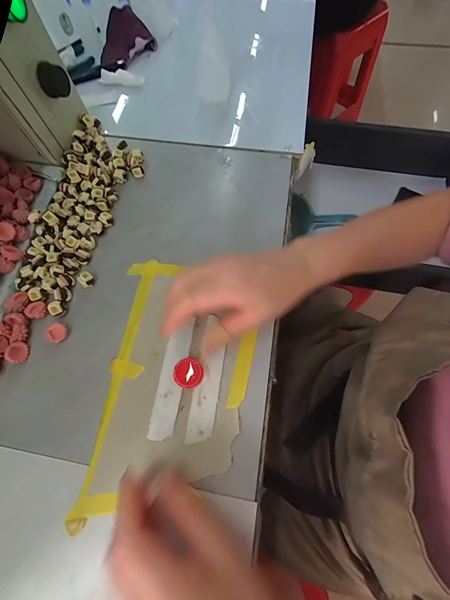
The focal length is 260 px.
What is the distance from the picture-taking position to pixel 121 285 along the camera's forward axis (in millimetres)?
295

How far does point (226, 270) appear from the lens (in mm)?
212

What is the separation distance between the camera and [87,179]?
0.333 m

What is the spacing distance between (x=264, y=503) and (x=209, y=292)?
390 mm

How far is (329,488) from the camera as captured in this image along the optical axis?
0.314 metres

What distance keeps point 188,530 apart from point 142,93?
551 mm

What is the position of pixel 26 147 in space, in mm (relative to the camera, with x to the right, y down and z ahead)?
(-240, -183, 311)

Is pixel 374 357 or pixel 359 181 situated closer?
pixel 374 357

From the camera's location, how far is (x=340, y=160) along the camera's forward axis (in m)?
0.751

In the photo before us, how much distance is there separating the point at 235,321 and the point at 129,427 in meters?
0.142

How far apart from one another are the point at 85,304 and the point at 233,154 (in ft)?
0.902

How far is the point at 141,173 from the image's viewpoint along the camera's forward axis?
1.121 feet

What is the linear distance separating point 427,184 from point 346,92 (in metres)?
0.921

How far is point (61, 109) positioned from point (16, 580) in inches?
18.87

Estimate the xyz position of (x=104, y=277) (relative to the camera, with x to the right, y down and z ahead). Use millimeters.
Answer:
(-139, -26, 297)

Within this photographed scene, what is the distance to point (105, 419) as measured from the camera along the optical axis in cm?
24.5

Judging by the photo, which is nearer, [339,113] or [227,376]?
[227,376]

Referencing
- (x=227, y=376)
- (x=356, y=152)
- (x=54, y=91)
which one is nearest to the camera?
(x=227, y=376)

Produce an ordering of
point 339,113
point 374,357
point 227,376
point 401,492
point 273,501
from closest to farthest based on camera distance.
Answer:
point 401,492, point 374,357, point 227,376, point 273,501, point 339,113

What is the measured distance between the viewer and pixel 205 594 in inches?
6.10

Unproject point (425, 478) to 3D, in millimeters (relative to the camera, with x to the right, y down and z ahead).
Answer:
(139, 124, 179)

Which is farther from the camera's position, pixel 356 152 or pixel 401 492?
pixel 356 152

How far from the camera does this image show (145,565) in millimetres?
155
